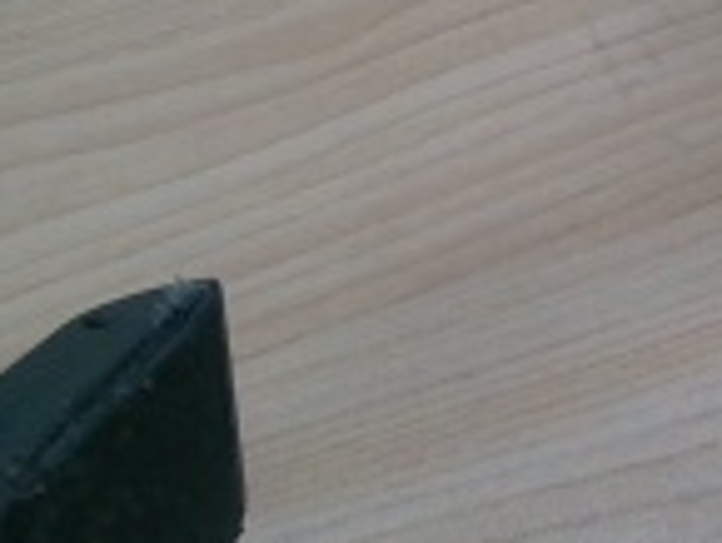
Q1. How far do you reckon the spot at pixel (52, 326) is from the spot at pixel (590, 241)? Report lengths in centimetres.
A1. 9.2 centimetres

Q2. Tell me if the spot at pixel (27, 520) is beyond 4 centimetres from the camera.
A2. Yep

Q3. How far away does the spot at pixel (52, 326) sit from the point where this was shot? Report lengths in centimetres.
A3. 19.8 centimetres

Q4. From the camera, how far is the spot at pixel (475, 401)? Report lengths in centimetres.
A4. 17.1 centimetres

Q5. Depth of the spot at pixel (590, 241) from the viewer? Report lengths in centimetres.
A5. 18.3 centimetres

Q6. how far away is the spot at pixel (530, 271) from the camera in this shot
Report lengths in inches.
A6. 7.2 inches

